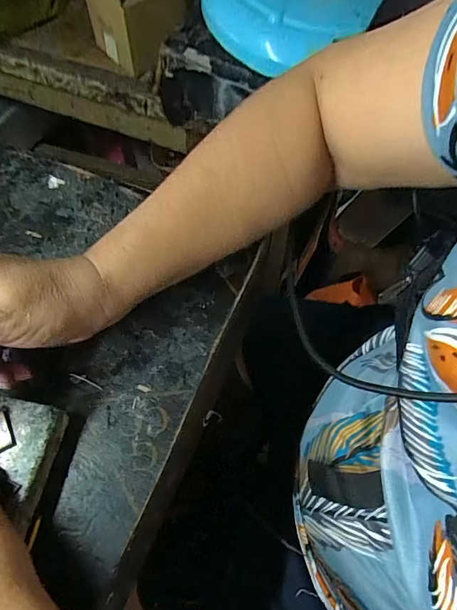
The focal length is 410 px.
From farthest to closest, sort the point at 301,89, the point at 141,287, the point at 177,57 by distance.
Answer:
the point at 177,57 → the point at 301,89 → the point at 141,287

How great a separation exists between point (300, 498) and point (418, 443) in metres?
0.155

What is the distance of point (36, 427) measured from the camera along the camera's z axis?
0.244m

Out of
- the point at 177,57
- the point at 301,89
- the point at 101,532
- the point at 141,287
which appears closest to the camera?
the point at 101,532

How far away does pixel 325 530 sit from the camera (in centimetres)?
30.2

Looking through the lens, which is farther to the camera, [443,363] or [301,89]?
[301,89]

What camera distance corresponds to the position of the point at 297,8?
601 mm

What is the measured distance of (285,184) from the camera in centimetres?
31.3

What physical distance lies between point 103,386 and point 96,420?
0.025m

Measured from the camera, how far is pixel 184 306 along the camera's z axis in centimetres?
31.4

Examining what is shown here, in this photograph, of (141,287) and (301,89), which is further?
(301,89)

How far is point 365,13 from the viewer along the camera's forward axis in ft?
2.009

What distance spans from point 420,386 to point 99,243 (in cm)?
22.0

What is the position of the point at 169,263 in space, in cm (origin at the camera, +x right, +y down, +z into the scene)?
(-3.8, -1.9, 28.8)

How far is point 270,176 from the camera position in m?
0.307

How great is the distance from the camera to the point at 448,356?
22.2 cm

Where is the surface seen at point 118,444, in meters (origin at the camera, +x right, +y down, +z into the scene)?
(-0.072, 0.095, 0.256)

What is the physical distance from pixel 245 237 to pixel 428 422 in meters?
0.178

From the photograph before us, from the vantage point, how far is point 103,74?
0.944m

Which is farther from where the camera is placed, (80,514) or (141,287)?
(141,287)

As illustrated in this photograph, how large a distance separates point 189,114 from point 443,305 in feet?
1.834

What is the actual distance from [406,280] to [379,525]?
19.6 cm
